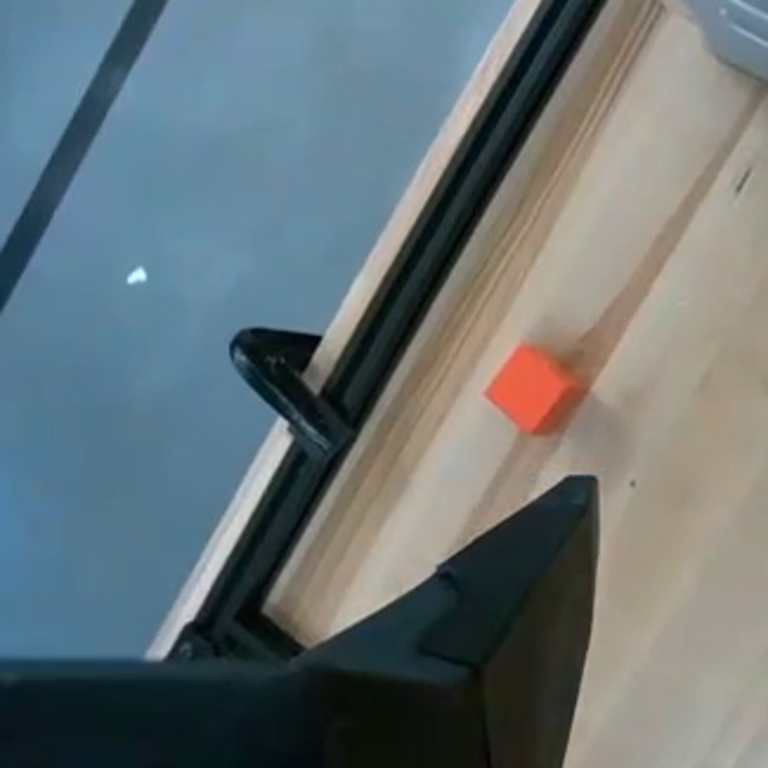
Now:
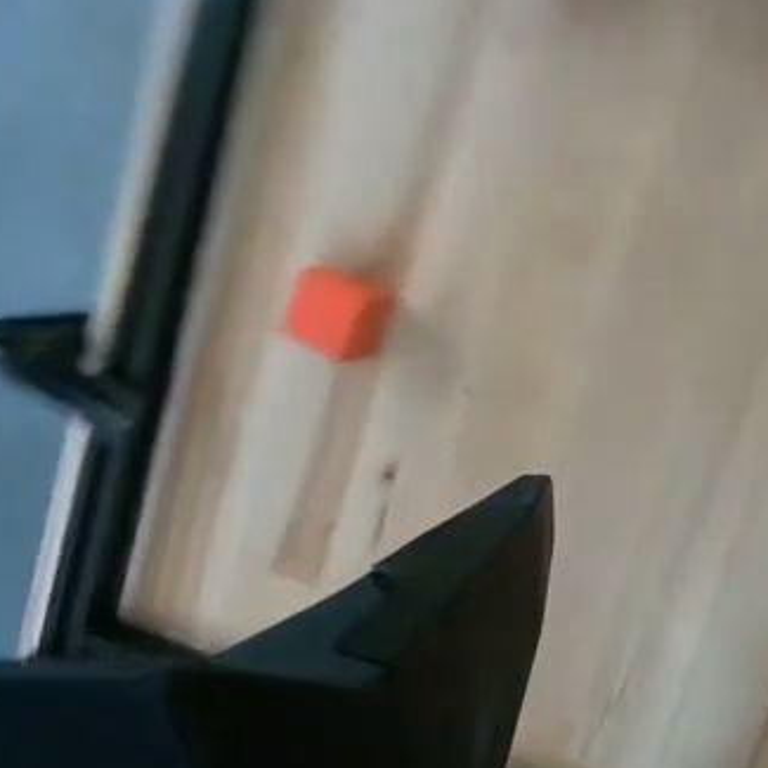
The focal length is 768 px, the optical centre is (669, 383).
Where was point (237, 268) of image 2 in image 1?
[455, 329]
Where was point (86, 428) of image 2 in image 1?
[289, 438]
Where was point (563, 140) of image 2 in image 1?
out of view
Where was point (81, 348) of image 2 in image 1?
[307, 369]
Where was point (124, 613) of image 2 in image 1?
[267, 611]
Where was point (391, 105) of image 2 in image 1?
[626, 220]
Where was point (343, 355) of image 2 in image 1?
[530, 428]
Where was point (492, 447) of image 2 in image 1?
[641, 543]
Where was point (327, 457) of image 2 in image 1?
[488, 515]
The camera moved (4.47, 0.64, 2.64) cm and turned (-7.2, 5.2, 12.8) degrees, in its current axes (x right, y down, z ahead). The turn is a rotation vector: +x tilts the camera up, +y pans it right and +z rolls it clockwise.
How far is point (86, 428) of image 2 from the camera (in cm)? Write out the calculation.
Same point in image 1: (289, 438)
Lens distortion: too large to triangulate
Depth by eye ≈ 34.1 cm
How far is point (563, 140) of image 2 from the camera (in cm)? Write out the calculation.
Same point in image 1: out of view, so can't triangulate
Depth by eye ≈ 32.3 cm
